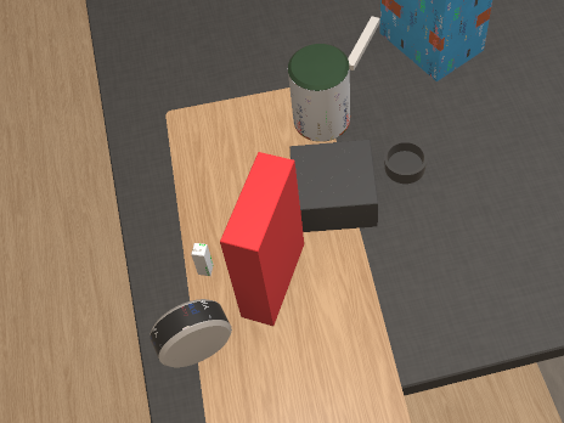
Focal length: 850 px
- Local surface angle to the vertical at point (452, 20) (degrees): 0
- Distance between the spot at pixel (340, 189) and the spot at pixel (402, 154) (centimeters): 12
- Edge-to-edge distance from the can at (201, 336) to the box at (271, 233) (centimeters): 2
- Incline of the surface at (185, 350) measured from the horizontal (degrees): 90
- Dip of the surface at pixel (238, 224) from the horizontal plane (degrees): 0
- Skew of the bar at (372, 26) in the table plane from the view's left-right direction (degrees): 65
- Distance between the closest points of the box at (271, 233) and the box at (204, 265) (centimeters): 5
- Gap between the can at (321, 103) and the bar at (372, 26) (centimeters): 6
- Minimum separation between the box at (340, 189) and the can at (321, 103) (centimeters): 4
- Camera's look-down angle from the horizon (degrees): 58
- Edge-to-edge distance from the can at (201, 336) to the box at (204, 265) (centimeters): 6
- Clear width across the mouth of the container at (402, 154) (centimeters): 4
